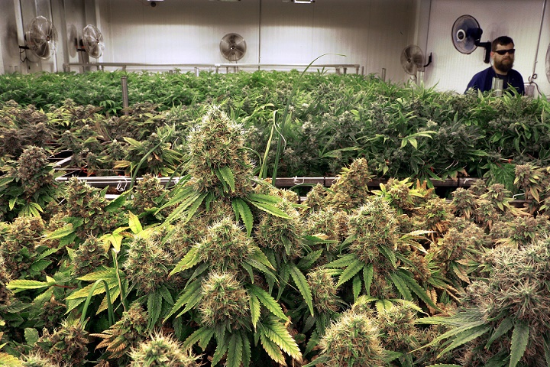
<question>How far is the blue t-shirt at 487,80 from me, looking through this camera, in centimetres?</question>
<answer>About 405.1 centimetres</answer>
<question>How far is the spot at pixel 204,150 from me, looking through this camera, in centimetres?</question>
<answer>About 149.5 centimetres</answer>
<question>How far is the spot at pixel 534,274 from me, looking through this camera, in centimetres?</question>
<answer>About 141.4 centimetres</answer>
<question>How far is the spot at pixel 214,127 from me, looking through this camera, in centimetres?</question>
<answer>About 149.5 centimetres</answer>
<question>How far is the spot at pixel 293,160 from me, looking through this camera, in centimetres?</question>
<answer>About 212.6 centimetres</answer>
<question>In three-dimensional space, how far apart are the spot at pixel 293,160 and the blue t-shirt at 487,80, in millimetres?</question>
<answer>About 2557 millimetres</answer>
